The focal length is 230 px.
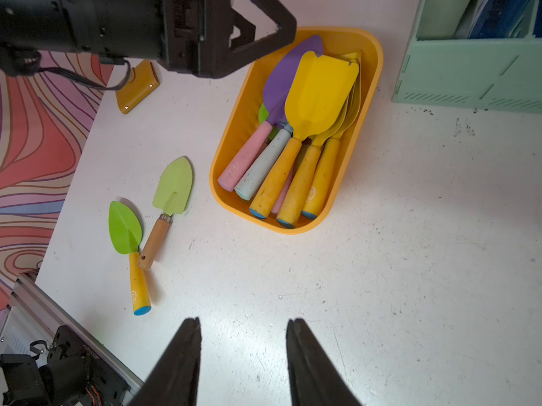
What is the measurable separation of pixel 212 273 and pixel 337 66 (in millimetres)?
318

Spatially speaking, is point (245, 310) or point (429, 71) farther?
point (245, 310)

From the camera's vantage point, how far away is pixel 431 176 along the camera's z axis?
0.970ft

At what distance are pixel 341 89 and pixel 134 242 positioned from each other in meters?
0.409

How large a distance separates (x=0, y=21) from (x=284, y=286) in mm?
336

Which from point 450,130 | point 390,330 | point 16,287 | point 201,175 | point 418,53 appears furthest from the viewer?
point 16,287

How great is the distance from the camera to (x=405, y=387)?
262mm

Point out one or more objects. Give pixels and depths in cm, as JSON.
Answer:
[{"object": "mint-green file organizer", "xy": [489, 70], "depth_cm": 24.5}, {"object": "bright-green shovel", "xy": [125, 228], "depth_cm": 40.8}, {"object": "pale-green shovel", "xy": [174, 186], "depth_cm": 39.7}]

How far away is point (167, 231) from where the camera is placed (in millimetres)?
388

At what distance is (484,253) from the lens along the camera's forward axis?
268 mm

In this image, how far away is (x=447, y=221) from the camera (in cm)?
28.2

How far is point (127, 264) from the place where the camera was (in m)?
0.400

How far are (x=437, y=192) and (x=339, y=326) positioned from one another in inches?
7.49

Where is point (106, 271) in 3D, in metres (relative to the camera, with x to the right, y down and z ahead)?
(-0.321, 0.124, 0.412)

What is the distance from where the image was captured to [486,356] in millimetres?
251

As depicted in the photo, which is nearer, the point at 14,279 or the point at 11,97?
the point at 11,97

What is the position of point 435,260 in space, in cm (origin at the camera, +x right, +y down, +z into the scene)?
(18.2, 6.0, 27.8)

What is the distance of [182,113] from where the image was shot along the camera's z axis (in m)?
0.432
